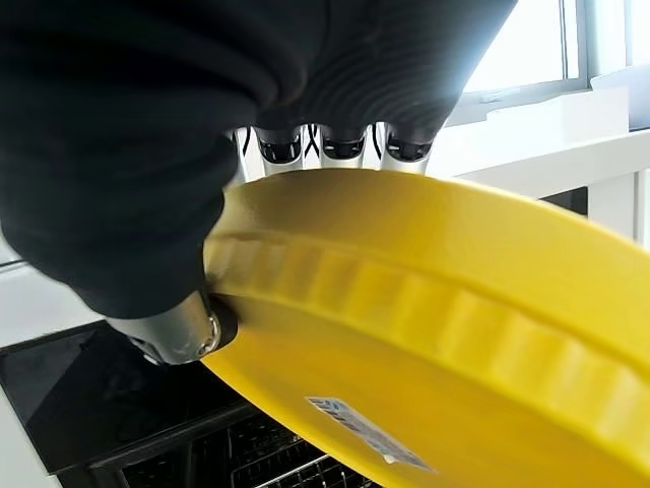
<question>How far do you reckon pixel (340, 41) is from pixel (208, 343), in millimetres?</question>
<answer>83</answer>
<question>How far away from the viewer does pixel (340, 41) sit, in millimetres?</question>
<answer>62</answer>
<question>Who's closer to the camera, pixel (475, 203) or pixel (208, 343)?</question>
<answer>pixel (475, 203)</answer>
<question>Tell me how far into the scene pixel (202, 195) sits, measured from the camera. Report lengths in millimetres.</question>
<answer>65</answer>
